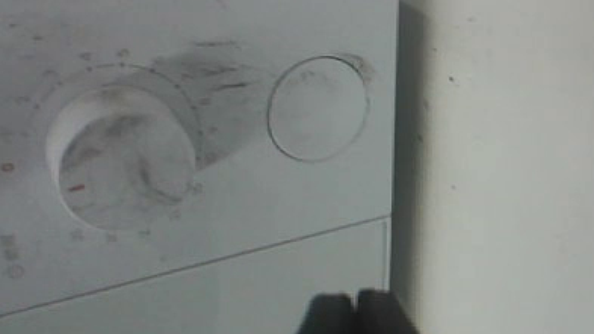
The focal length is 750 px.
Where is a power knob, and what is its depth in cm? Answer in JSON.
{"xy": [120, 151], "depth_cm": 19.9}
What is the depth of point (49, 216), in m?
0.215
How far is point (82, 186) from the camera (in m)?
0.198
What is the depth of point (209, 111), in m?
0.224
